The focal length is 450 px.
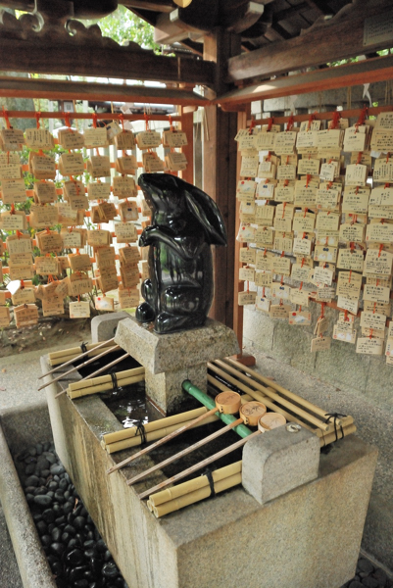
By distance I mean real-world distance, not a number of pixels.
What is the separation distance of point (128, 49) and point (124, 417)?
2.93 metres

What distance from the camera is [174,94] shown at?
400 centimetres

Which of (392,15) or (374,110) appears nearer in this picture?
(392,15)

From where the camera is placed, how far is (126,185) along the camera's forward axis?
4.40 metres

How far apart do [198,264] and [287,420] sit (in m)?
1.11

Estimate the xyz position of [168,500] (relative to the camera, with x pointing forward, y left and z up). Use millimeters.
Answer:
(2045, 130, -947)

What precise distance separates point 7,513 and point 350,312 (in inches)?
116

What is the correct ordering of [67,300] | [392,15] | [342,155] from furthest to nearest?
[67,300]
[342,155]
[392,15]

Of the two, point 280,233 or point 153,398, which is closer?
point 153,398

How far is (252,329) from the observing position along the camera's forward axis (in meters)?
5.40

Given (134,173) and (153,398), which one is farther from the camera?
(134,173)

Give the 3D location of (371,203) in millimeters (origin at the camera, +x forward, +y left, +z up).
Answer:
(3363, -1324, 684)

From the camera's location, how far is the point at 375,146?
3.21 meters

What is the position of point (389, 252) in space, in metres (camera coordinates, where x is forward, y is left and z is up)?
(3.45, -1.49, 0.32)

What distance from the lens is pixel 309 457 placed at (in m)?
2.18

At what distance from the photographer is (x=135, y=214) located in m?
4.61

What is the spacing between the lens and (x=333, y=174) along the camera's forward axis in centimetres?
354

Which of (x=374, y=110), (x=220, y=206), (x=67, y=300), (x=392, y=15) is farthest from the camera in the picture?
(x=67, y=300)

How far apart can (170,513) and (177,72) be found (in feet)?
11.6

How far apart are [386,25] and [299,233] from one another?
5.55 ft

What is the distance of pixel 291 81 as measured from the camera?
3344 millimetres

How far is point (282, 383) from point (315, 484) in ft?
7.60

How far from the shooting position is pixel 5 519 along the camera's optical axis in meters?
3.07
